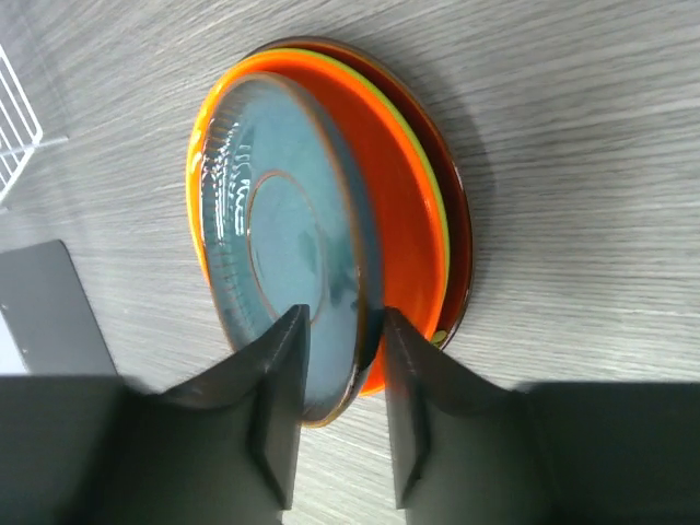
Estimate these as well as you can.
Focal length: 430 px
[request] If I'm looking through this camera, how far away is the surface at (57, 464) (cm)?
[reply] 3.0cm
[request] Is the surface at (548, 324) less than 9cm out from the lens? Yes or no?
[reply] no
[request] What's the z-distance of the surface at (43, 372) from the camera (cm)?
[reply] 64.0cm
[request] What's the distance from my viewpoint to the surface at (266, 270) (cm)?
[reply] 18.7cm
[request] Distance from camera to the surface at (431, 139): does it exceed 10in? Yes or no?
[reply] no
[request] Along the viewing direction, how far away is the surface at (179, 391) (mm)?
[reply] 73mm
